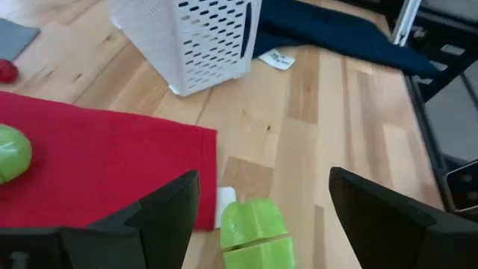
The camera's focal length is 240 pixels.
Determine the left-right offset of the green round produce at pixel 16,146 from the fingertips. Roughly is fine. About 7 inches to the left.
How far must I push the gripper forward so the fingertips line up with the green round produce at pixel 16,146? Roughly is fine. Roughly 2 inches ahead of the tips.
